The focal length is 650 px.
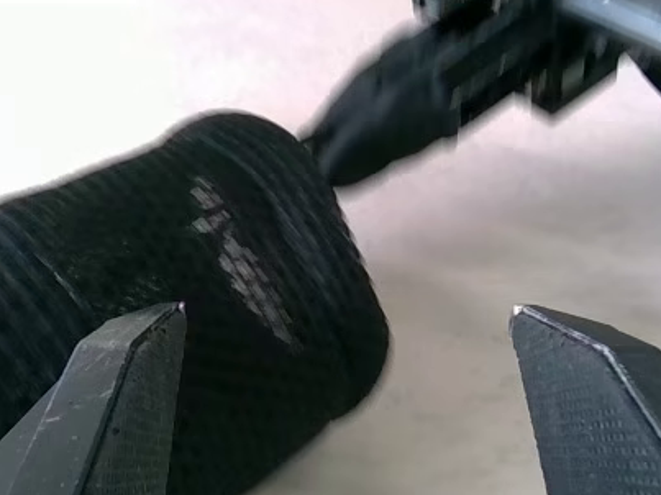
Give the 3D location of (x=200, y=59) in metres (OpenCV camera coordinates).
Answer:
(-0.065, -0.093, 0.323)

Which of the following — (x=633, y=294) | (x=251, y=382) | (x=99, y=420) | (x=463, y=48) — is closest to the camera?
(x=99, y=420)

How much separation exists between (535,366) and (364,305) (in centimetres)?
5.8

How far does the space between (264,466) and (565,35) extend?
13.7cm

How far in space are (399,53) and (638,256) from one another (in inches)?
5.01

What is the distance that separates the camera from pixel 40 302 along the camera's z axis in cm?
12.1

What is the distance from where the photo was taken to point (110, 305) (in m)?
0.125

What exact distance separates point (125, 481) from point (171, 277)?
0.069 metres

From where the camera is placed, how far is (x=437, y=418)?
0.579 feet

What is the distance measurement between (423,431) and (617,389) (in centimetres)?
10.5

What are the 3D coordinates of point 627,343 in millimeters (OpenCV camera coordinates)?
(36, 12, 82)

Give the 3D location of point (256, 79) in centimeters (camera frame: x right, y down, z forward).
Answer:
(-3.6, -8.1, 31.5)

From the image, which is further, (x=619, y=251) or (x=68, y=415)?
(x=619, y=251)

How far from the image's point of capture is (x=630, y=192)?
288 mm

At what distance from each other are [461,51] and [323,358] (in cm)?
9.2

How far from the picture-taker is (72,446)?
0.062m

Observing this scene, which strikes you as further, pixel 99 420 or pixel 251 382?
pixel 251 382

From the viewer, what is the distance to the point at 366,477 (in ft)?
0.533

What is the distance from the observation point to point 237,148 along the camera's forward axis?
157mm

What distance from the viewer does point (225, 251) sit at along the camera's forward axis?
14.1 centimetres

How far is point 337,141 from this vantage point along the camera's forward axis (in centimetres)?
18.8

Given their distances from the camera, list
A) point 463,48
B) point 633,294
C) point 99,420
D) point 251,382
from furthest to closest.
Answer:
1. point 633,294
2. point 463,48
3. point 251,382
4. point 99,420

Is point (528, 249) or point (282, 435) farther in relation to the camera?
point (528, 249)
